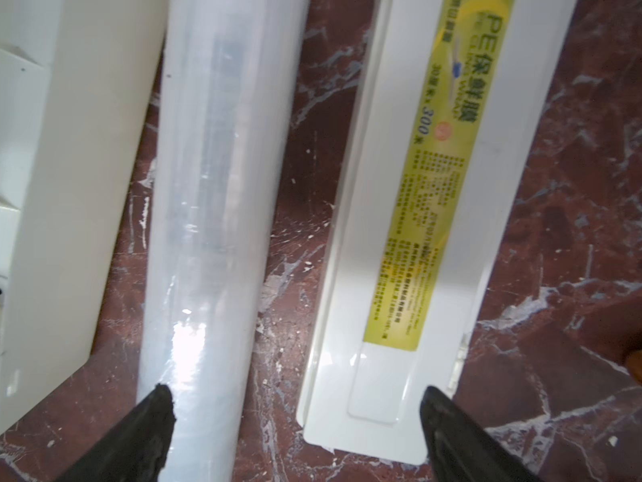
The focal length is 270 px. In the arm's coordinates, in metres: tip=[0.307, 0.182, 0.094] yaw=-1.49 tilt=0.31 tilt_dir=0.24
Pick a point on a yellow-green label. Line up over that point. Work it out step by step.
Yellow-green label: pixel (472, 21)
Spot straight below the gripper: (303, 300)
Offset right in the picture ~ 0.076 m
Offset up in the picture ~ 0.138 m
Picture right, in the arm's axes = (cos(yaw), sin(yaw)) = (cos(-1.49), sin(-1.49)) = (0.081, -0.997)
Picture up, in the arm's axes = (-sin(yaw), cos(yaw)) = (0.997, 0.081)
Move = offset right * picture right + offset up * picture up = 0.076 * (0.081, -0.997) + 0.138 * (0.997, 0.081) = (0.144, -0.065) m
Target = tip + move = (0.307, 0.182) + (0.144, -0.065) = (0.451, 0.117) m
Length of the move = sqrt(0.144**2 + (-0.065)**2) = 0.158 m
Lined up before the move (within 0.02 m)? 0.158 >= 0.02, so no
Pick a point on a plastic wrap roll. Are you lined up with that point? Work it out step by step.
Plastic wrap roll: pixel (232, 52)
Spot straight below the gripper: (303, 300)
Offset right in the picture ~ -0.031 m
Offset up in the picture ~ 0.122 m
Picture right, in the arm's axes = (cos(yaw), sin(yaw)) = (cos(-1.49), sin(-1.49)) = (0.081, -0.997)
Picture up, in the arm's axes = (-sin(yaw), cos(yaw)) = (0.997, 0.081)
Move = offset right * picture right + offset up * picture up = -0.031 * (0.081, -0.997) + 0.122 * (0.997, 0.081) = (0.119, 0.041) m
Target = tip + move = (0.307, 0.182) + (0.119, 0.041) = (0.426, 0.223) m
Length of the move = sqrt(0.119**2 + 0.041**2) = 0.126 m
Lined up (within 0.02 m)? 0.126 >= 0.02, so no
